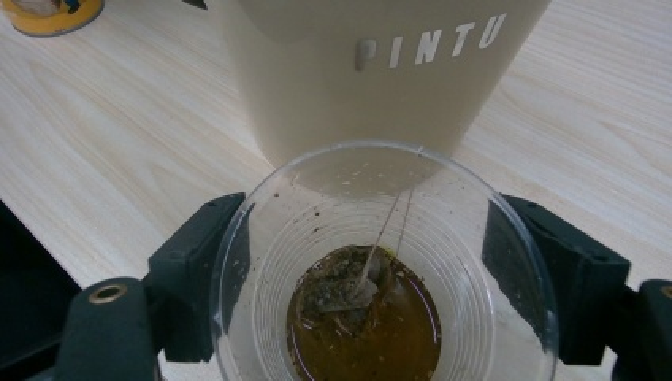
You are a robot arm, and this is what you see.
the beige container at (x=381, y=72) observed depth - 4.4 inches
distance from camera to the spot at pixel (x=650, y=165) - 7.8 inches
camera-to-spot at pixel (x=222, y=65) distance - 9.5 inches
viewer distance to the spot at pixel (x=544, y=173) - 7.7 inches
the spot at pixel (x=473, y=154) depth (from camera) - 8.0 inches
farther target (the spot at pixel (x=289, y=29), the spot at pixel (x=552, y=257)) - the spot at pixel (x=289, y=29)
